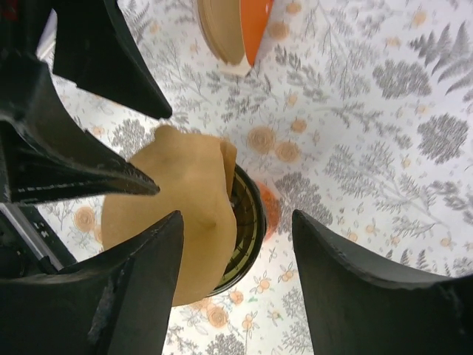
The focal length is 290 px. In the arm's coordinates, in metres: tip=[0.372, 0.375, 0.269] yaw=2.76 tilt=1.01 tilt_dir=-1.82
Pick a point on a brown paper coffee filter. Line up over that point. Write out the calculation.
Brown paper coffee filter: at (185, 163)
Spot straight below the gripper: (253, 218)
Offset right in the picture: about -0.038 m
Offset up in the picture: about 0.034 m
Picture right, in the arm's axes = (cos(yaw), sin(yaw)) = (cos(2.76), sin(2.76)) = (-0.928, 0.372)
Picture up, in the arm's axes = (-sin(yaw), cos(yaw)) = (-0.372, -0.928)
Move = offset right * picture right + offset up * picture up = -0.038 * (-0.928, 0.372) + 0.034 * (-0.372, -0.928) = (0.023, -0.046) m
Target = tip + move = (0.372, 0.375) + (0.023, -0.046) = (0.395, 0.329) m
Distance to move = sqrt(0.023^2 + (-0.046)^2) = 0.051 m
Lined up before the move (within 0.02 m)? 0.051 >= 0.02, so no
